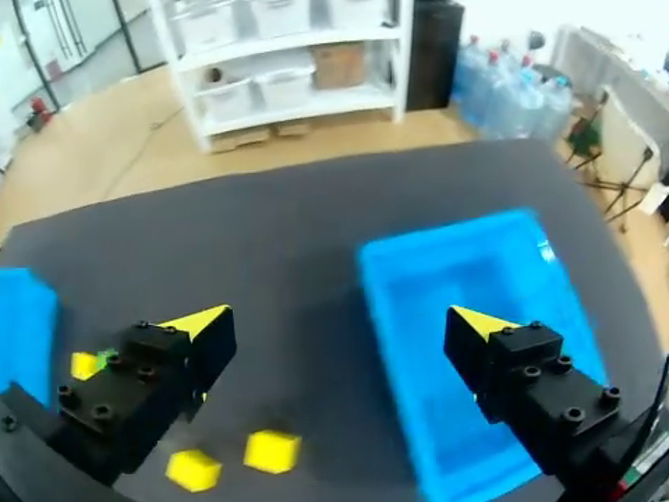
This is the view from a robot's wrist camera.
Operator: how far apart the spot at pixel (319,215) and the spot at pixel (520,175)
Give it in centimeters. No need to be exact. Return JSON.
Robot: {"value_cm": 29}
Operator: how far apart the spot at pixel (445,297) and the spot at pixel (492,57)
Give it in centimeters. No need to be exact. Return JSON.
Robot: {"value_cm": 159}
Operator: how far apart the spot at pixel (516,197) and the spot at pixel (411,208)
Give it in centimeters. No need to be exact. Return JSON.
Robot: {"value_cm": 15}
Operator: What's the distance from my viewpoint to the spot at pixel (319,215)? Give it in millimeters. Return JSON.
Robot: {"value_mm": 342}
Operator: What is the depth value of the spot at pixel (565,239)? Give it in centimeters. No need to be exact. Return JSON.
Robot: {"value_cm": 30}
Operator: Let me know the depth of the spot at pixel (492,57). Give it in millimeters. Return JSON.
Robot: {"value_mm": 1177}
